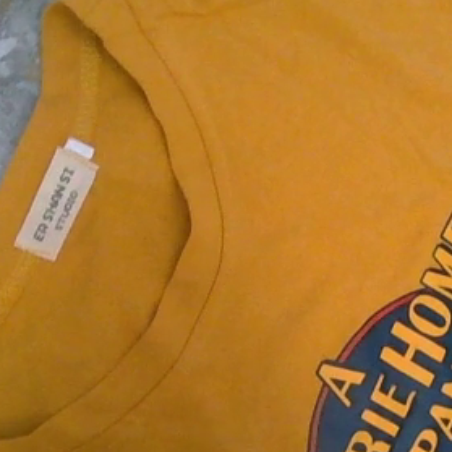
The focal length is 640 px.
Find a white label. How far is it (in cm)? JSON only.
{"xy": [65, 187], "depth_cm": 23.8}
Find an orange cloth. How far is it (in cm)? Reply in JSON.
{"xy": [410, 219], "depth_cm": 30.2}
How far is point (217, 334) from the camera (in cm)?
26.8
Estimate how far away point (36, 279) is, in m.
0.241
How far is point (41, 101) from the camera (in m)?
0.239
